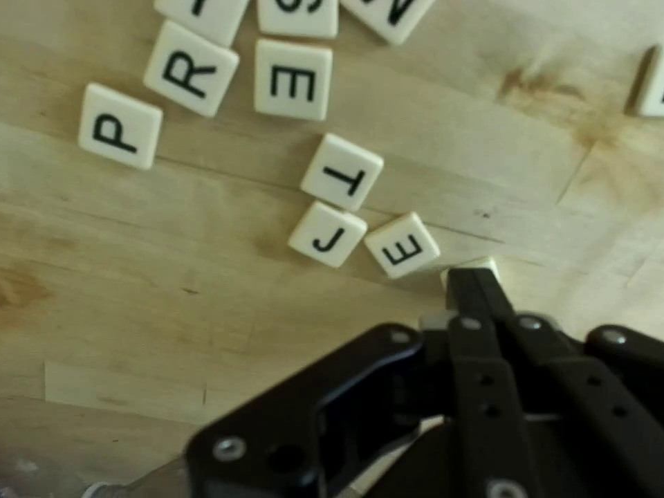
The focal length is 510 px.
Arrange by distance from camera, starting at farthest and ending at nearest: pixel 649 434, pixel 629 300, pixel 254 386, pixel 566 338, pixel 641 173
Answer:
pixel 254 386 > pixel 629 300 > pixel 641 173 > pixel 566 338 > pixel 649 434

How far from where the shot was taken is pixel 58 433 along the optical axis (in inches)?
8.76

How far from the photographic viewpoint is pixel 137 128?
0.140 metres

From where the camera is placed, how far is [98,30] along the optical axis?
130 millimetres

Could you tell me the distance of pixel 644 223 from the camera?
15.7cm

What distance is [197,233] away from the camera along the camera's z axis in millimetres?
164

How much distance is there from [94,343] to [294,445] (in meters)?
0.131

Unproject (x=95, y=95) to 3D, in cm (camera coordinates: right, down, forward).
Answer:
(-6.0, -3.9, 13.5)

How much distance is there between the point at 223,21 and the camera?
4.87 inches

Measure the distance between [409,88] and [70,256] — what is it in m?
0.119

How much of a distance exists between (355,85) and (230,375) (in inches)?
4.84

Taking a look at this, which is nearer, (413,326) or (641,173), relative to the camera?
(641,173)

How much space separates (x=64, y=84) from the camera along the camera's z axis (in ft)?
0.453

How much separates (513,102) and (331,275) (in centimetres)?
7.9

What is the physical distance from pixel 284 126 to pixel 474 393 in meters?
0.089

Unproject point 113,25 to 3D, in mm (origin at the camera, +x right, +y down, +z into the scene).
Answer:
(-53, -55, 130)

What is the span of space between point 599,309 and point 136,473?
21.2 centimetres

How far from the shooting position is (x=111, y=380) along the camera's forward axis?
8.03 inches

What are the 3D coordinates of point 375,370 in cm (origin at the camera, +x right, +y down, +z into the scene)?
(0.9, 2.6, 10.7)

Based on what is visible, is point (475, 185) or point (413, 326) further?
point (413, 326)

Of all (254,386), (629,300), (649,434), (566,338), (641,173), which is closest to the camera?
(649,434)

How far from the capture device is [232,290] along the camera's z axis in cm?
17.7

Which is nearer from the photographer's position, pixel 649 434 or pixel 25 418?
pixel 649 434
